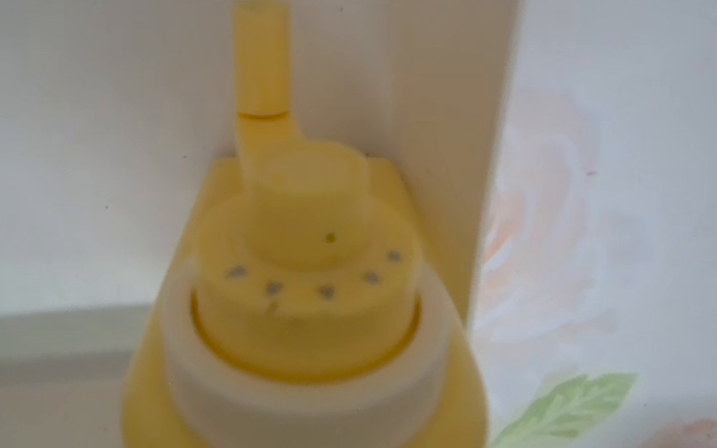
(1) For this image, determine the depth of the point at (520, 253). In cm, please.
Solution: 15.1
(2) For this image, is the point at (702, 37) less than 30 centimetres away from the camera? Reply YES or NO.
Solution: YES.
(3) What's the camera depth reading for the point at (52, 430), in cm?
Solution: 13.1
